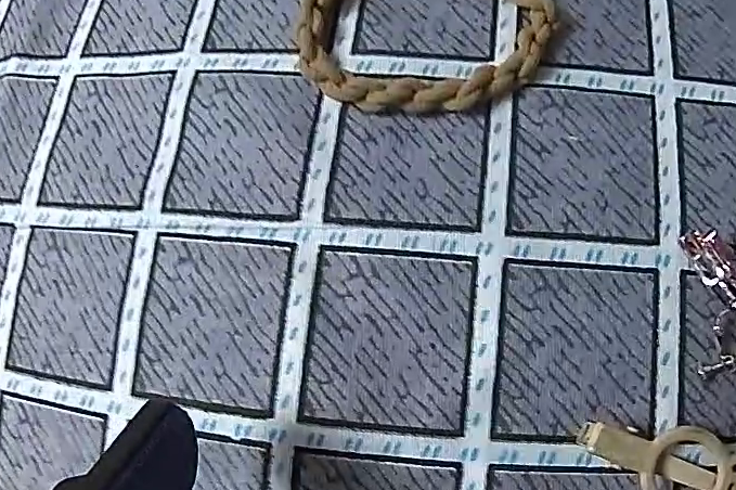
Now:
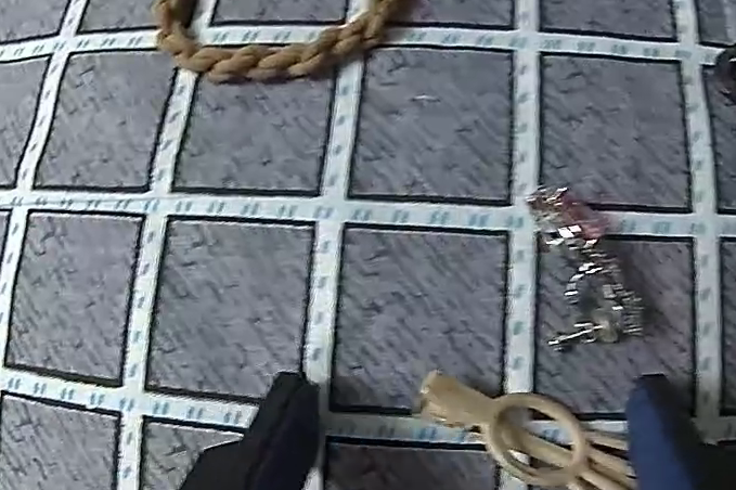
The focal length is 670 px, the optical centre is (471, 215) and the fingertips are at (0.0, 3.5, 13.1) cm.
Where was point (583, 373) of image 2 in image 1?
[722, 401]
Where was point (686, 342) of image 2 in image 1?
out of view
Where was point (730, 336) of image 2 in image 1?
out of view
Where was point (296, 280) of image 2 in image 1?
[458, 313]
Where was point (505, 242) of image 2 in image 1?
[654, 279]
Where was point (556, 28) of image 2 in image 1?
[689, 76]
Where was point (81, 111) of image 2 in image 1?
[215, 133]
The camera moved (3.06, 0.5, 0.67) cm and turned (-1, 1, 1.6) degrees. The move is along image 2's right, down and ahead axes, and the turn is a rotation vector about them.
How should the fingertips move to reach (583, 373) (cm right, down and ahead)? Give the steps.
In image 1: (722, 401)
Lens distortion: too large to triangulate
Depth ≈ 12.8 cm
Right of the camera = (x − centre x) × depth ÷ focal length = (583 − 471) × 12.8 ÷ 670 = 2.1 cm
Down from the camera = (y − centre y) × depth ÷ focal length = (373 − 215) × 12.8 ÷ 670 = 3.0 cm
From the fingertips = (right, down, depth) − fingertips = (2.1, 3.0, 12.8) − (0.0, 3.5, 13.1) = (2.1, -0.5, -0.3) cm
Would the fingertips close on that exact spot? maybe
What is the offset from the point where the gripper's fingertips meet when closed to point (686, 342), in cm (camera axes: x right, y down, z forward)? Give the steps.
In image 1: out of view, so can't triangulate
Depth ≈ 13.0 cm
Right of the camera ≈ 4.4 cm
Down from the camera ≈ 2.6 cm
From the fingertips = (right, down, depth) − fingertips = (4.4, 2.6, 13.0) − (0.0, 3.5, 13.1) = (4.4, -0.9, -0.1) cm
Would the fingertips close on that exact spot? maybe
